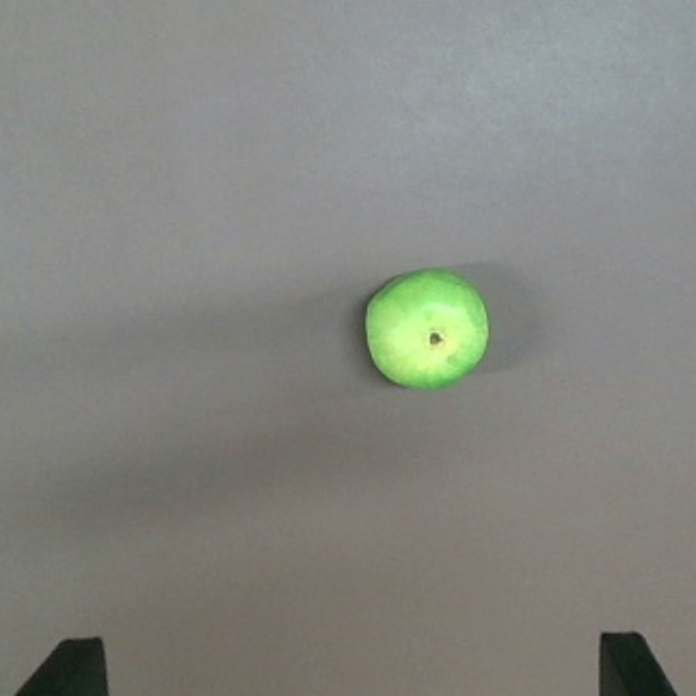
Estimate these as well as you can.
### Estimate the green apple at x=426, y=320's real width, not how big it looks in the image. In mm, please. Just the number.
76

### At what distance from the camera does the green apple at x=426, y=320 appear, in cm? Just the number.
51.1

